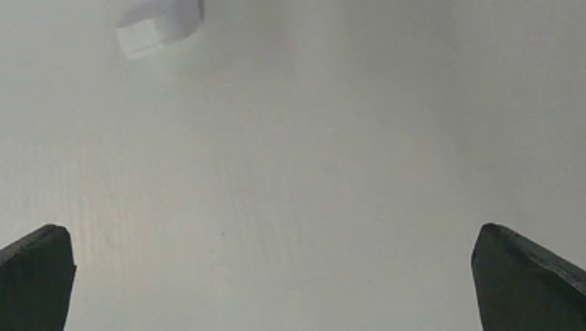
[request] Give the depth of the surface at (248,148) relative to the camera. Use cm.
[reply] Its depth is about 28.9cm.
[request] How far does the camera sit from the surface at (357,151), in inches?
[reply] Estimated at 10.8in.
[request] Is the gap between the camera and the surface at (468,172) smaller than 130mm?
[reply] nope
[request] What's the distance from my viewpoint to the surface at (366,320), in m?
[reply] Around 0.258m.
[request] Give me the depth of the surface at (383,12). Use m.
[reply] Depth: 0.283m.
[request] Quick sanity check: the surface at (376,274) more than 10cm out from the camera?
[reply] yep
